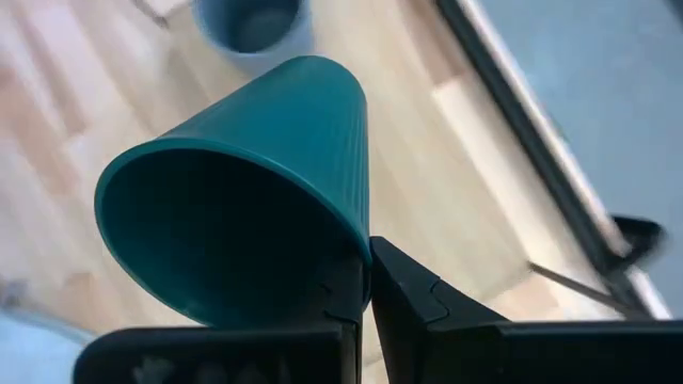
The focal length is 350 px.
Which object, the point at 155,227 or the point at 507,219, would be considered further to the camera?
the point at 507,219

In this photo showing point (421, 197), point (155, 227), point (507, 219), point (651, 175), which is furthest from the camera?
point (651, 175)

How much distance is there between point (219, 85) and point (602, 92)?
52.94 inches

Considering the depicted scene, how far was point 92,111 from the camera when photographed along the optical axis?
40.0 centimetres

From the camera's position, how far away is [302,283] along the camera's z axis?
14.0 centimetres

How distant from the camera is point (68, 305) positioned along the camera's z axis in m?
0.399

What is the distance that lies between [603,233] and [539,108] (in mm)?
150

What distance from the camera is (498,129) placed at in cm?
38.2

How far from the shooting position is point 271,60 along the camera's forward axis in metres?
0.273

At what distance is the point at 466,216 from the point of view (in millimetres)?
341

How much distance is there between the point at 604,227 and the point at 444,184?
18.9 cm

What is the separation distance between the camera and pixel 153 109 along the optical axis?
0.398 meters

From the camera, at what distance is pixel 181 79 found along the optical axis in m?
0.397

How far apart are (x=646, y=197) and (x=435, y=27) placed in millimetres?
1257

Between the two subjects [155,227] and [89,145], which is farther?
[89,145]

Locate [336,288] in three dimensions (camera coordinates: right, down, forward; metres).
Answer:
(-0.001, 0.020, 0.070)

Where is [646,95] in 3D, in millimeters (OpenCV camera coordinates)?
(1054, -327, 1184)
